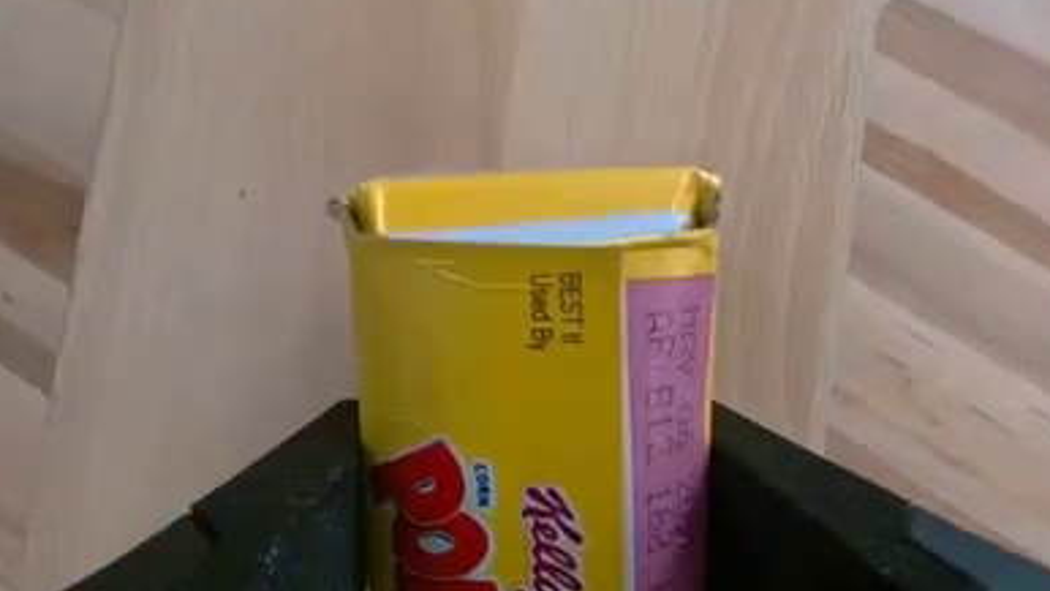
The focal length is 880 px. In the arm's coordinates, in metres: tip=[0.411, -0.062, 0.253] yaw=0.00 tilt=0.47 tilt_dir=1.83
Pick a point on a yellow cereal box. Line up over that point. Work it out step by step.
Yellow cereal box: at (515, 418)
Where the gripper would land: (538, 431)
Offset right in the picture ≈ -0.001 m
Offset up in the picture ≈ 0.003 m
Picture right, in the arm's axes = (cos(yaw), sin(yaw)) = (cos(0.00), sin(0.00)) = (1.000, 0.000)
Picture up, in the arm's axes = (-sin(yaw), cos(yaw)) = (0.000, 1.000)
Move = offset right × picture right + offset up × picture up = -0.001 × (1.000, 0.000) + 0.003 × (0.000, 1.000) = (-0.001, 0.003) m
Goal = tip + move = (0.411, -0.062) + (-0.001, 0.003) = (0.410, -0.059) m
Distance to move = √((-0.001)² + 0.003²) = 0.003 m
Lined up before moving (within 0.02 m)? 0.003 < 0.02, so yes
